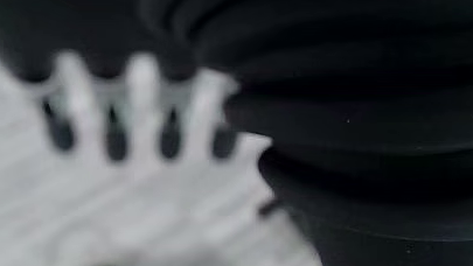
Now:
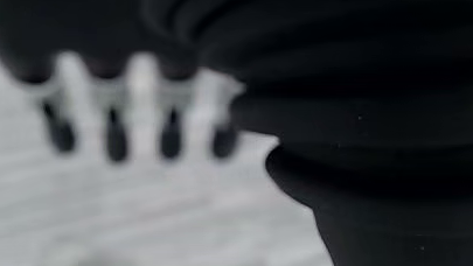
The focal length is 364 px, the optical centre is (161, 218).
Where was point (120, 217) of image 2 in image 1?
[37, 213]
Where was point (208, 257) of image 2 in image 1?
[132, 228]
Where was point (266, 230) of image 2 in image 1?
[182, 187]
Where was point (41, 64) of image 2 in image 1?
on the gripper
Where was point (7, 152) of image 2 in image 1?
out of view
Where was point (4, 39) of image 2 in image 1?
on the gripper
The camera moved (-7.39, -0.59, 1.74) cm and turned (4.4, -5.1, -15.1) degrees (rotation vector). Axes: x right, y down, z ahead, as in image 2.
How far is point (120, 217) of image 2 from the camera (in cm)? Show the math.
Match in image 1: (37, 213)
Lens distortion: small
Corrected for the turn = (37, 213) rotated by (-4.4, 5.1, 15.1) degrees = (74, 213)
Disparity in x = 74 - 120 = -46 px
Pixels from centre = 74 - 161 = -87 px
Depth = (focal length * move right - pixels from centre * move ahead) / disparity = (364 * (-7.39) - (-87) * 1.74) / (-46) = (-2689.96 - (-151.38)) / (-46) = -2538.58 / (-46) = 55.2 cm
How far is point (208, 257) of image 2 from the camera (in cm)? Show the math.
Match in image 1: (132, 228)
Lens distortion: small
Corrected for the turn = (132, 228) rotated by (-4.4, 5.1, 15.1) degrees = (159, 252)
Disparity in x = 159 - 208 = -49 px
Pixels from centre = 159 - 161 = -2 px
Depth = (focal length * move right - pixels from centre * move ahead) / disparity = (364 * (-7.39) - (-2) * 1.74) / (-49) = (-2689.96 - (-3.48)) / (-49) = -2686.48 / (-49) = 54.8 cm
